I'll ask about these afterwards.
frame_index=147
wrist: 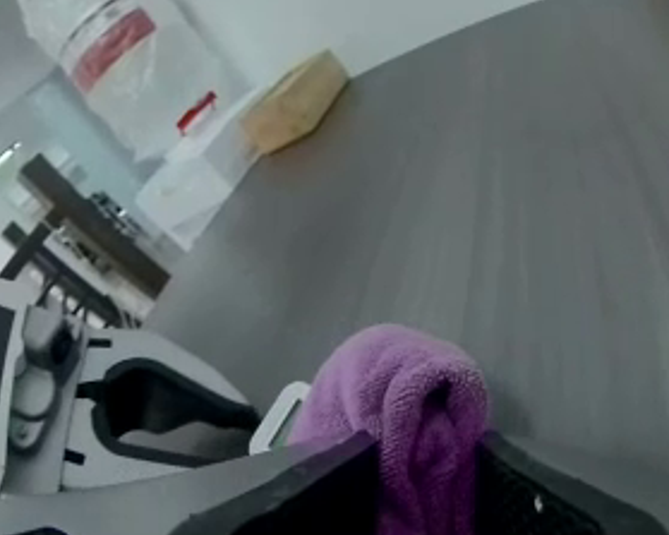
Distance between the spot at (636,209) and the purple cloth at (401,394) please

around 17 centimeters

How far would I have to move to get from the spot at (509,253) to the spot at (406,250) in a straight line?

around 8 centimeters

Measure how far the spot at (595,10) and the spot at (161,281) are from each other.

around 240 centimeters

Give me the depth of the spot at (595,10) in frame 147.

around 33 centimeters

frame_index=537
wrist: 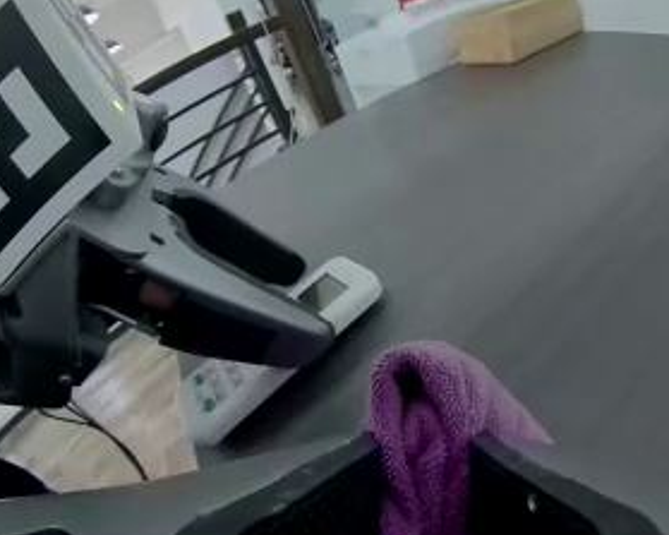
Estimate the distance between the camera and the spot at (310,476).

around 8 centimeters

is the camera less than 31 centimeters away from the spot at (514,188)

yes

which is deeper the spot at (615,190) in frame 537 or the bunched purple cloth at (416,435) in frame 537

the spot at (615,190) in frame 537

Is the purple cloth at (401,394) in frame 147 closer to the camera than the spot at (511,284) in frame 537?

yes

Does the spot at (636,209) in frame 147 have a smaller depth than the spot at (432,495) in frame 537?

no

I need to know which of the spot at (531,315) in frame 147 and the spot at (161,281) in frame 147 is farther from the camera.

the spot at (161,281) in frame 147

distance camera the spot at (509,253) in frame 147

around 19 centimeters

